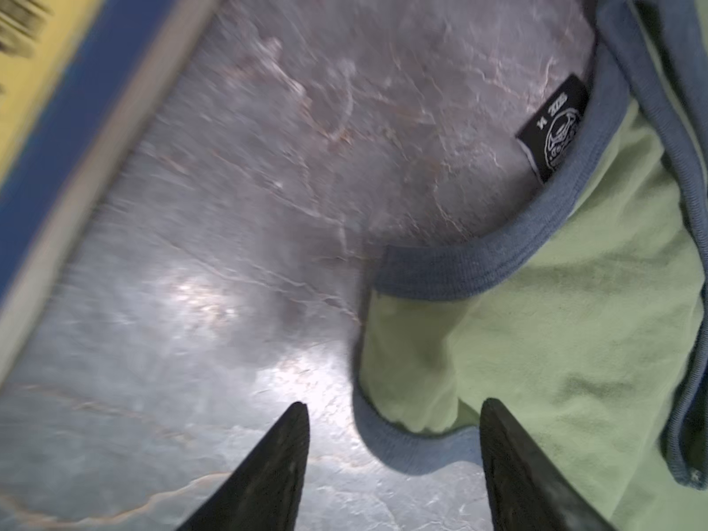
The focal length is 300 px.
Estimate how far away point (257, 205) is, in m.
0.107
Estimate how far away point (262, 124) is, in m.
0.103
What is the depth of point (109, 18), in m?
0.075
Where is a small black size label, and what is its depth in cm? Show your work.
Pixel: (545, 137)
Edges: (529, 160), (587, 95)
Span in pixels = √((587 − 529)² + (160 − 95)²) = 87 px
Real span ≈ 3.9 cm
Distance = focal length × real span ÷ span in pixels = 300 × 3.9 ÷ 87 = 13.4 cm
